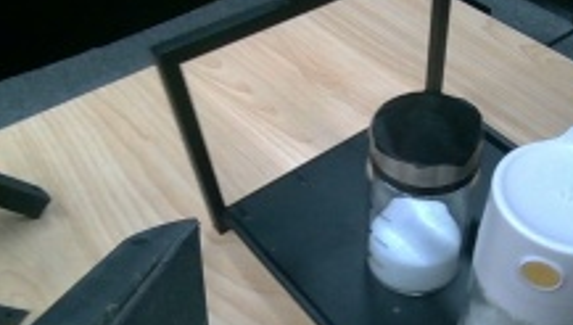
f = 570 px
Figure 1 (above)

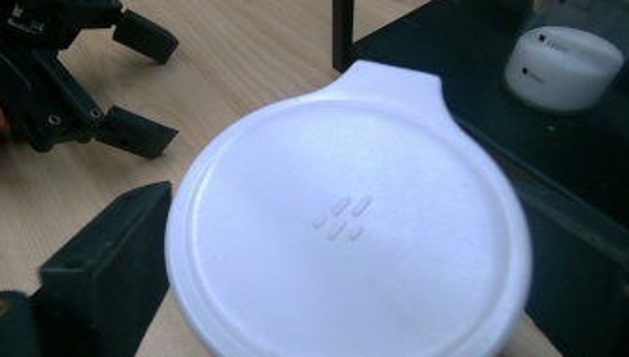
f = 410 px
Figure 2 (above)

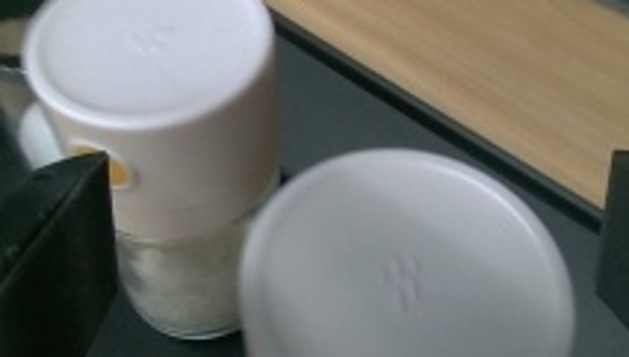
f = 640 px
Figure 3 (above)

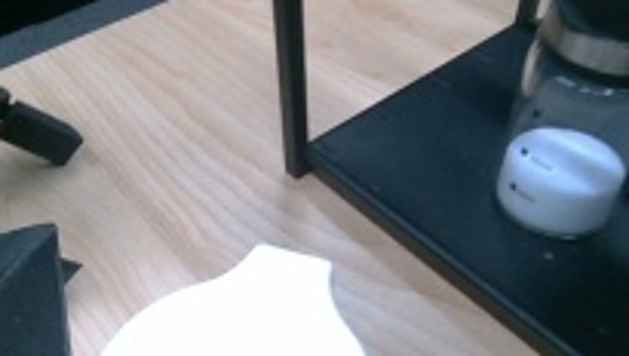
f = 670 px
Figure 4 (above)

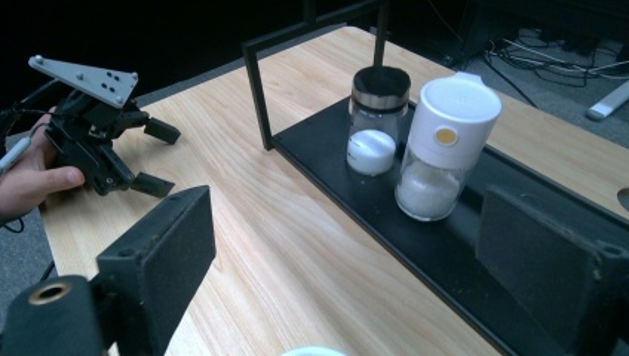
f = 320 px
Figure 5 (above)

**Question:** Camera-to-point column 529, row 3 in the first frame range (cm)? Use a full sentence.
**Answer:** The distance between the camera and point column 529, row 3 in the first frame comes out to 174.9 cm.

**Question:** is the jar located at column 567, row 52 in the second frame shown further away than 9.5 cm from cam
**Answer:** yes

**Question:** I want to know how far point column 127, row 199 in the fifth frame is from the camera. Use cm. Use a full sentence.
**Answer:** The estimated depth of point column 127, row 199 in the fifth frame from the camera is 37.1 cm.

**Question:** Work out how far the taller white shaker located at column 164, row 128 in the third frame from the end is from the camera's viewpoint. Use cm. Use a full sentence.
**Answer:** The taller white shaker located at column 164, row 128 in the third frame from the end appears at a camera distance of 13.7 cm.

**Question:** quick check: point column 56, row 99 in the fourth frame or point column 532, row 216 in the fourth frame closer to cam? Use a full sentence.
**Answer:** Of point column 56, row 99 in the fourth frame and point column 532, row 216 in the fourth frame, the lower depth value goes to point column 532, row 216 in the fourth frame.

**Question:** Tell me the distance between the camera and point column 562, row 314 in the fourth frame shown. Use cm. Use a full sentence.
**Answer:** The camera sees point column 562, row 314 in the fourth frame shown at a depth of 28.2 cm.

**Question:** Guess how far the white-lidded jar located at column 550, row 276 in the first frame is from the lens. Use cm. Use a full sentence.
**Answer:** The white-lidded jar located at column 550, row 276 in the first frame sits 19.3 cm from the camera.

